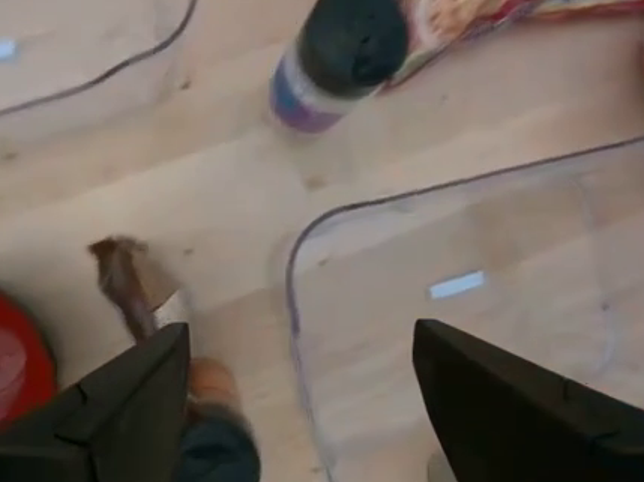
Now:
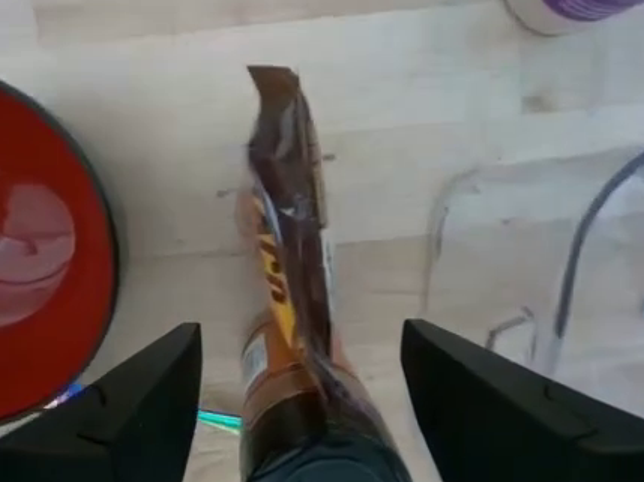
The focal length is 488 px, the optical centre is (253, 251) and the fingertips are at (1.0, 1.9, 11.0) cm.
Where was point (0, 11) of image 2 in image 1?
out of view
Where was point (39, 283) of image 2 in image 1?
[5, 390]
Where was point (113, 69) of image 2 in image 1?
[29, 231]
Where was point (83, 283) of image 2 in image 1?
[34, 383]
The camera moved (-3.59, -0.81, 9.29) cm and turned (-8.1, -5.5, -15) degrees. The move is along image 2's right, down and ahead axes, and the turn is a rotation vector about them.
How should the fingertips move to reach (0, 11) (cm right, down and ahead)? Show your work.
Same point in image 1: out of view, so can't triangulate
Depth ≈ 19.4 cm
Right of the camera ≈ -10.2 cm
Down from the camera ≈ -9.7 cm
From the fingertips = (right, down, depth) - fingertips = (-10.2, -9.7, 19.4) - (1.0, 1.9, 11.0) = (-11.2, -11.6, 8.4) cm
If I closed now, would that point be between the fingertips? no
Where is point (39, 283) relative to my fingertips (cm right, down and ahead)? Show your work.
Same point in image 1: (5, 390)
Lens distortion: small, but the point shifts too little to triangulate reliably
Depth ≈ 18.1 cm
Right of the camera = (x - centre x) · depth / focal length = (39 - 253) · 18.1 / 488 = -7.9 cm
Down from the camera = (y - centre y) · depth / focal length = (283 - 251) · 18.1 / 488 = 1.2 cm
From the fingertips = (right, down, depth) - fingertips = (-7.9, 1.2, 18.1) - (1.0, 1.9, 11.0) = (-8.9, -0.7, 7.1) cm
If I closed now, would that point be between the fingertips? no
